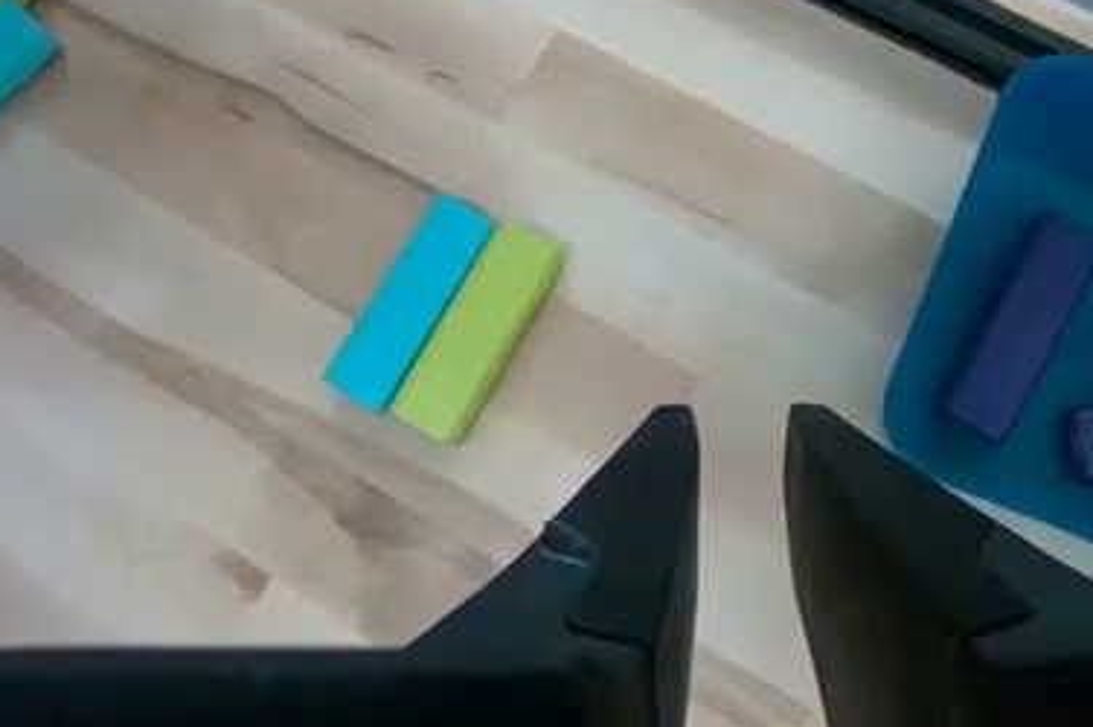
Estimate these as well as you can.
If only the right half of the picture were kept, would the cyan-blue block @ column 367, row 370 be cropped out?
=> yes
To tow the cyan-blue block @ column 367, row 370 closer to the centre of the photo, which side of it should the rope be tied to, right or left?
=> right
